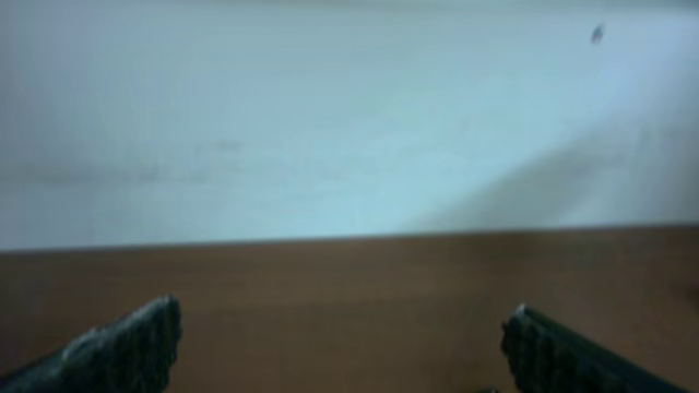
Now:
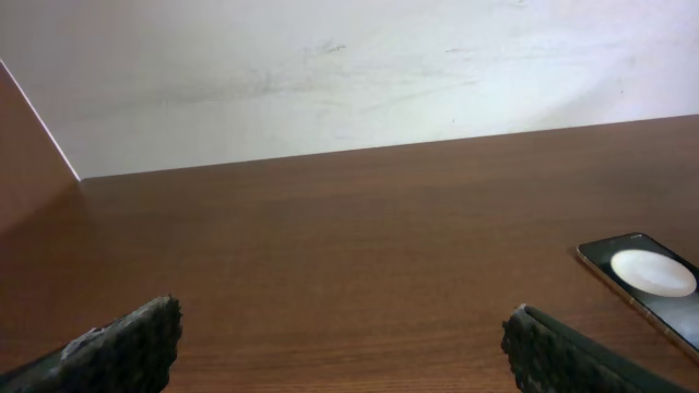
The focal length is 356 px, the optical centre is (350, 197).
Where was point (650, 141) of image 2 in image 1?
[521, 255]
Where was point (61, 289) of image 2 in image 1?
out of view
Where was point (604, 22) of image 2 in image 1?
[488, 145]
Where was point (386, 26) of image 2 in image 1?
[287, 128]
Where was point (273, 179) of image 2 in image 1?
[155, 278]
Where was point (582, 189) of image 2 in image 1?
[458, 316]
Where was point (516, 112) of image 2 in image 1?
[412, 213]
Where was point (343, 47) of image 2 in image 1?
[242, 143]
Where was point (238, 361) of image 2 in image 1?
out of view
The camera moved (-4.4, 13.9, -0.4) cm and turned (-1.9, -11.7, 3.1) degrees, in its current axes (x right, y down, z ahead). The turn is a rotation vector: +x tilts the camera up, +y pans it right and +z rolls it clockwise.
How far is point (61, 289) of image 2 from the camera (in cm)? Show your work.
In image 1: out of view, so can't triangulate
Depth ≈ 38.7 cm
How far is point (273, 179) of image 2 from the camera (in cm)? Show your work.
In image 1: (155, 278)
Lens distortion: small
Corrected for the turn = (155, 278) rotated by (1.9, 11.7, -3.1) degrees = (246, 267)
Disparity in y = 267 - 179 = 88 px
Pixels from centre = 267 - 197 = 70 px
Depth = (focal length × move down - pixels from centre × move ahead) / disparity = (356 × 13.9 - 70 × (-0.4)) / 88 = (4948.4 - (-28)) / 88 = 4976.4 / 88 = 56.5 cm
